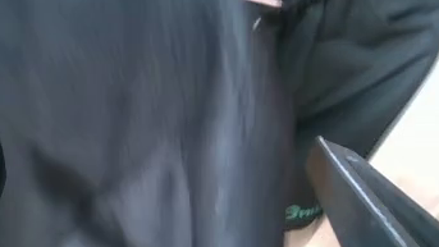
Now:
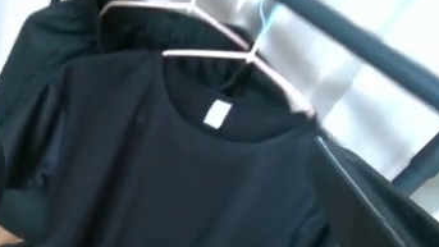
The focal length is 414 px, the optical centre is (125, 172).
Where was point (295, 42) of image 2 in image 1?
out of view
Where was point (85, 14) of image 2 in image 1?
out of view
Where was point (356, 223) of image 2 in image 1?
on the gripper
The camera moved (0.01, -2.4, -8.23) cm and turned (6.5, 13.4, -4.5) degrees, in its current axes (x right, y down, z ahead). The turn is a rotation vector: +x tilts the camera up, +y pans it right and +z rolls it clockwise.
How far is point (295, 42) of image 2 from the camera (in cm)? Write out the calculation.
Same point in image 1: out of view, so can't triangulate
Depth: about 57.0 cm
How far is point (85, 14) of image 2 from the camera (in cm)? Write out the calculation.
Same point in image 1: out of view, so can't triangulate
Depth: about 54.1 cm
